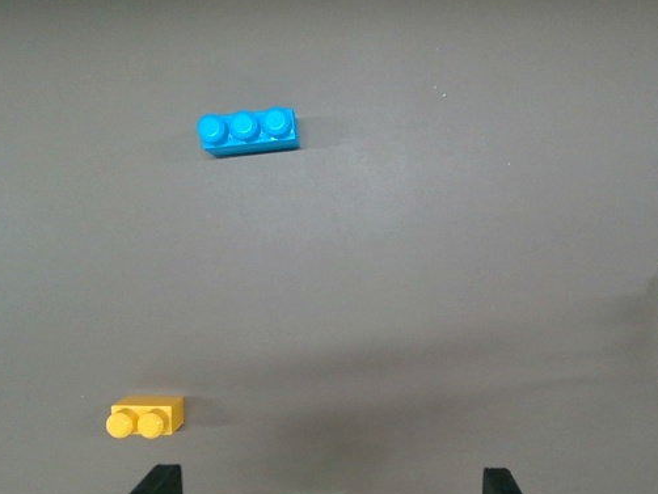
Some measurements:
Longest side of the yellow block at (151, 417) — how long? 72 mm
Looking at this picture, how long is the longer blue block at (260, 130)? 95 mm
